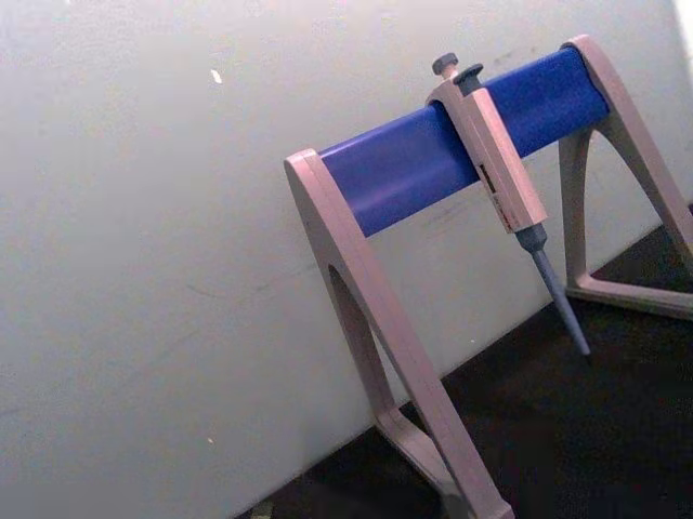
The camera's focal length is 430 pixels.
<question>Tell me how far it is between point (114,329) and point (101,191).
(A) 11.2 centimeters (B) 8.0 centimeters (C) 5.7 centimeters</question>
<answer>(A) 11.2 centimeters</answer>
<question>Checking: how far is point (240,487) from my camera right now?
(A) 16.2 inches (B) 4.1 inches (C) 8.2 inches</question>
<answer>(A) 16.2 inches</answer>
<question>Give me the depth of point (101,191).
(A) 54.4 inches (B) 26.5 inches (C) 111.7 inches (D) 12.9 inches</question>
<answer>(D) 12.9 inches</answer>
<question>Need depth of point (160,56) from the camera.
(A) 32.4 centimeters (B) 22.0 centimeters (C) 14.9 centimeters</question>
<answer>(A) 32.4 centimeters</answer>
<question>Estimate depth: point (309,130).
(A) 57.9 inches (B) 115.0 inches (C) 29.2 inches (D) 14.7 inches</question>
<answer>(D) 14.7 inches</answer>
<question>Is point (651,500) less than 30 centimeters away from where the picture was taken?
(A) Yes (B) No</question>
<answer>(A) Yes</answer>
